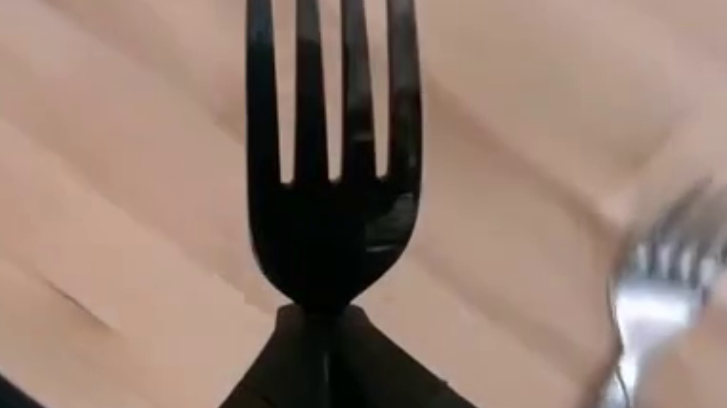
3D dist the spot at (25,363) to the spot at (674,405)	9.3 inches
farther target (the spot at (542,132), the spot at (54,241))	The spot at (54,241)
the spot at (724,332) depth (from camera)	7.6 inches
distance camera to the spot at (674,405)	7.9 inches
range to the spot at (25,363)	9.4 inches
the spot at (191,311) z distance from camera	8.6 inches
distance from camera to the spot at (596,227)	7.5 inches
est. distance the spot at (54,241) to the spot at (724,332)	8.7 inches
